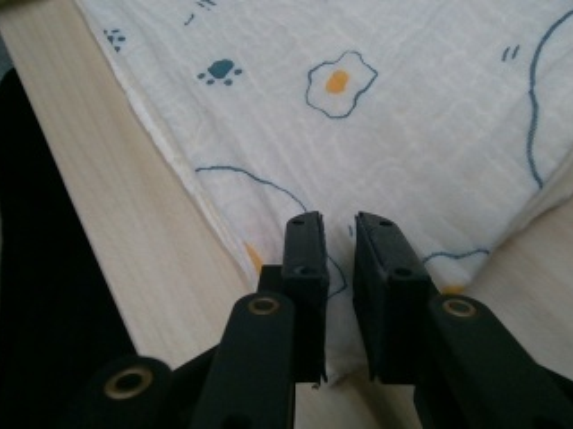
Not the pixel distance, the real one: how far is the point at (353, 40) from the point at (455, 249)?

10.0 centimeters

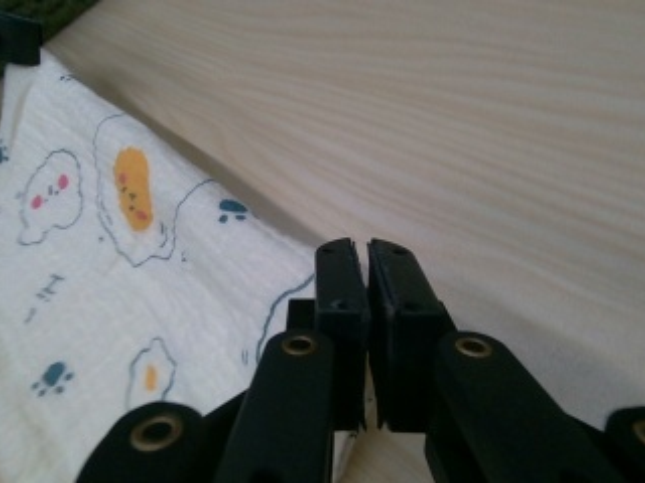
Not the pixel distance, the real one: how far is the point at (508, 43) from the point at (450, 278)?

13.2 centimeters

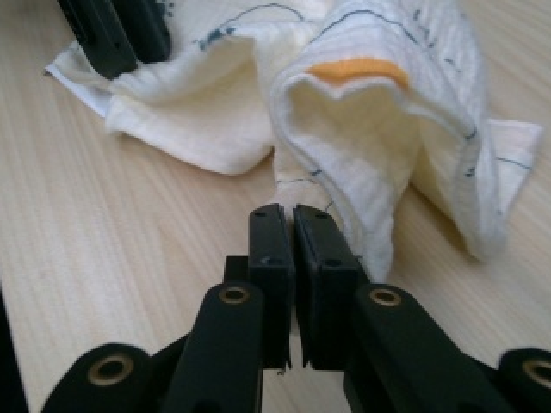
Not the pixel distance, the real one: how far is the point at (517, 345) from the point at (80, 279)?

15.9 centimeters

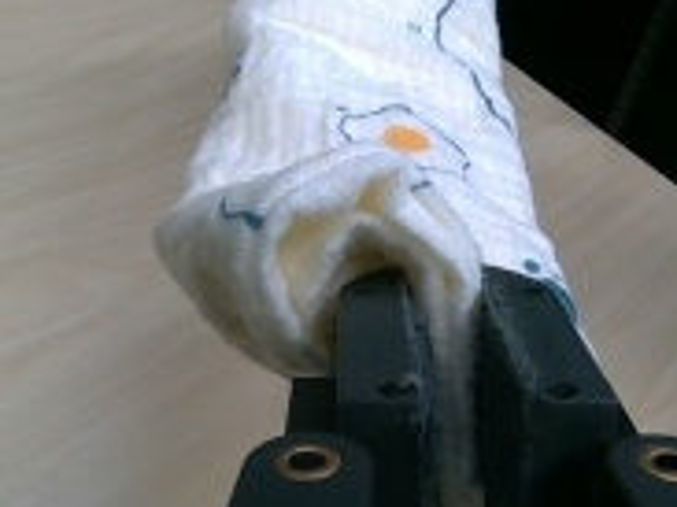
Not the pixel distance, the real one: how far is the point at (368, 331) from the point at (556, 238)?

32.2 centimeters

